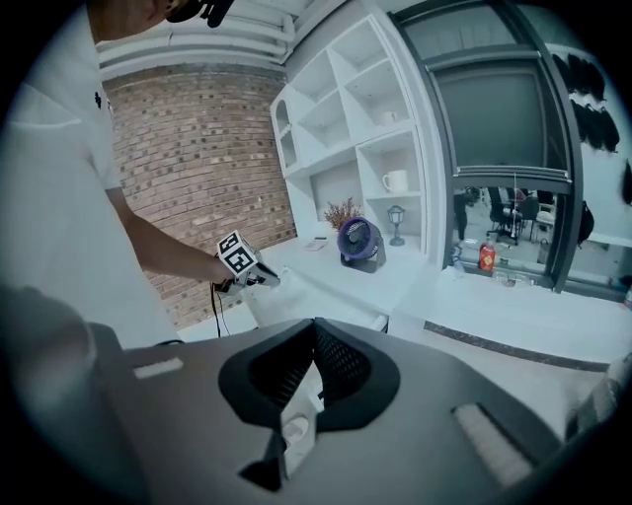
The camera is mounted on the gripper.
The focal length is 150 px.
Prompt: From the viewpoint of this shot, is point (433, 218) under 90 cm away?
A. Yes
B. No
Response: A

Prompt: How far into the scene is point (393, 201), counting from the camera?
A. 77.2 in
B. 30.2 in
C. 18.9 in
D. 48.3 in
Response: B

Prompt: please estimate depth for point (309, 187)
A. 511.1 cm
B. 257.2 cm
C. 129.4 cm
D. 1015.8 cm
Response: C

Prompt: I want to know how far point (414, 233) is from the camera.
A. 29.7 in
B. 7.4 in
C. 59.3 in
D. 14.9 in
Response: A

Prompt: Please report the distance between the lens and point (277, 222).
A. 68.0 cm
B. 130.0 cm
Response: B

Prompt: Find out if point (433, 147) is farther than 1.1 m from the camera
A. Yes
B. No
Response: B

